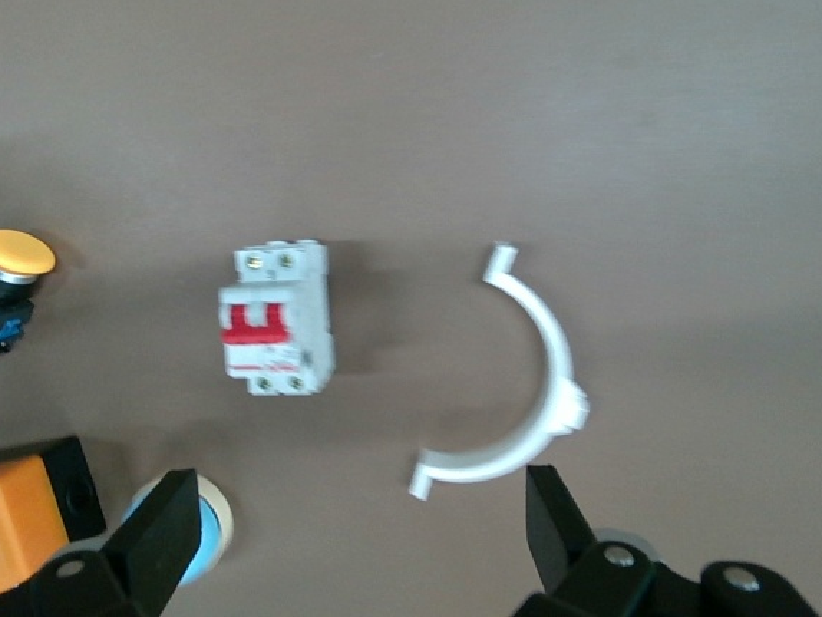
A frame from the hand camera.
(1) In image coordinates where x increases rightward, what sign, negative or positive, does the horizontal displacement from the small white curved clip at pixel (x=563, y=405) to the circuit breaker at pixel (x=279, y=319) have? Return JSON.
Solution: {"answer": "negative"}
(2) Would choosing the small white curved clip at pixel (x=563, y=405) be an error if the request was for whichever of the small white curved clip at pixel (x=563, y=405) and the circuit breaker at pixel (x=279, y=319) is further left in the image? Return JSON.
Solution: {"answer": "yes"}
